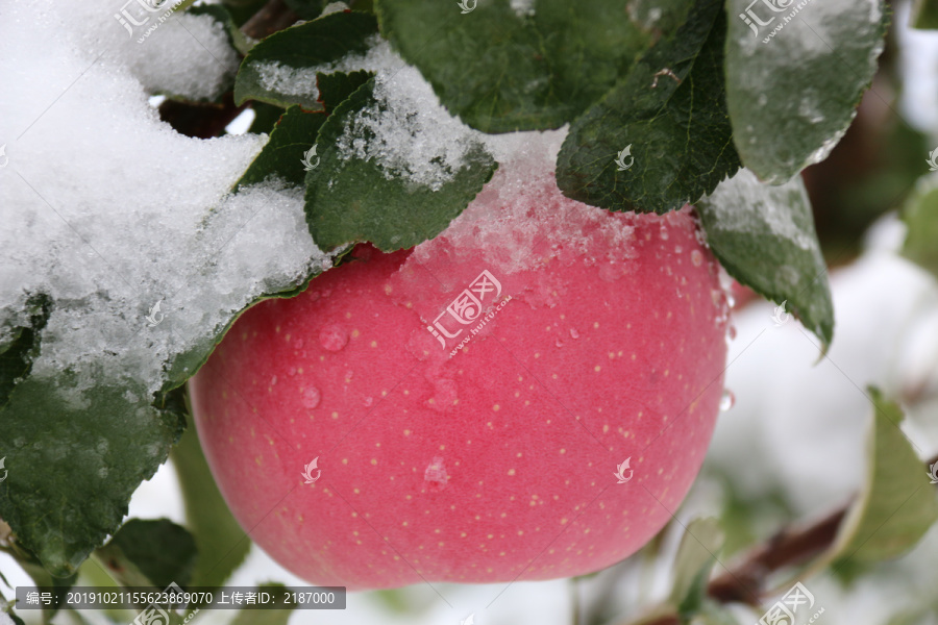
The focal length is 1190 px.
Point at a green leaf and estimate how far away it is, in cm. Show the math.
Position in the image: (380, 191)
Endpoints: (307, 182), (470, 199)
Size in the image = sqrt((470 - 307)**2 + (199 - 182)**2) = 164 px
Physical size ~ 2.4 cm
Distance from the camera = focal length * physical size / size in the image = 1190 * 2.4 / 164 = 17.4 cm
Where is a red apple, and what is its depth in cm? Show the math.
Position in the image: (483, 404)
Endpoints: (216, 475), (724, 317)
Size in the image = sqrt((724 - 216)**2 + (475 - 317)**2) = 532 px
Physical size ~ 8.5 cm
Distance from the camera = focal length * physical size / size in the image = 1190 * 8.5 / 532 = 19.0 cm
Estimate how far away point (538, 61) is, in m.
0.15
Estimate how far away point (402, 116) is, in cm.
18.1
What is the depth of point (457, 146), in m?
0.18
